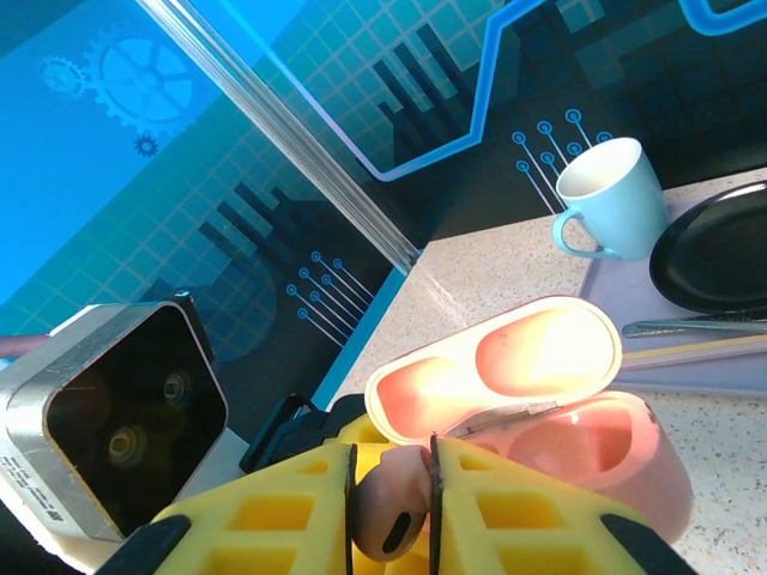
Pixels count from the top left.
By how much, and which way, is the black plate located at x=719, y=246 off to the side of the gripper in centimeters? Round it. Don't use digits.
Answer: Twenty-nine centimetres to the right.
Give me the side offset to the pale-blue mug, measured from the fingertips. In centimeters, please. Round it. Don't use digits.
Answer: Twenty centimetres to the right.
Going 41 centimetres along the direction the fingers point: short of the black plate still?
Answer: No.
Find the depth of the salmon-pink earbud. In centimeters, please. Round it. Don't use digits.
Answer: Eight centimetres.
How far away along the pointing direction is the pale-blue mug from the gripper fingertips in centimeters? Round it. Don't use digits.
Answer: Thirty-five centimetres.
